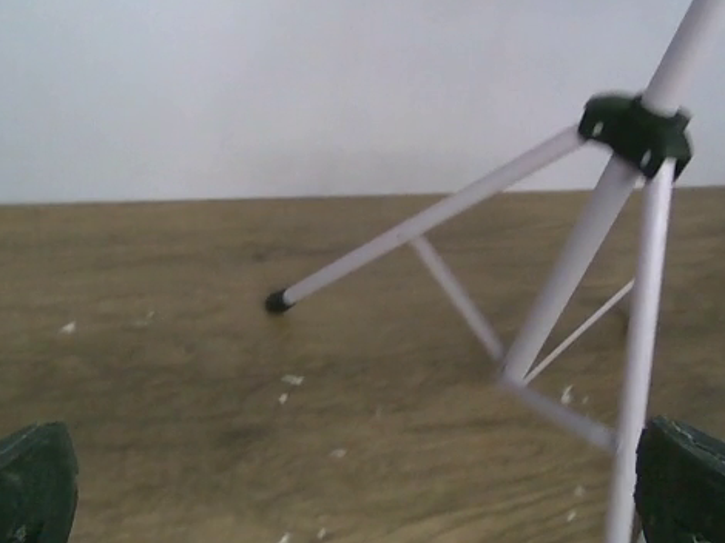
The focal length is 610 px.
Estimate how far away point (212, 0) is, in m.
0.508
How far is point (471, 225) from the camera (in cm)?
67.6
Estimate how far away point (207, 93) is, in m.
0.562
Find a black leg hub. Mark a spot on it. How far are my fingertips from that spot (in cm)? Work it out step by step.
Where the fingertips would meet: at (355, 456), depth ≈ 9.5 cm
Black leg hub: at (640, 131), depth ≈ 31.3 cm
Ahead = object depth − fingertip depth = 31.3 − 9.5 = 21.8 cm
Right of the fingertips ≈ 15.0 cm
Down from the fingertips ≈ -8.9 cm
Straight-line distance = √(ahead² + right² + down²) = √(21.8² + 15.0² + (-8.9)²) = 27.9 cm
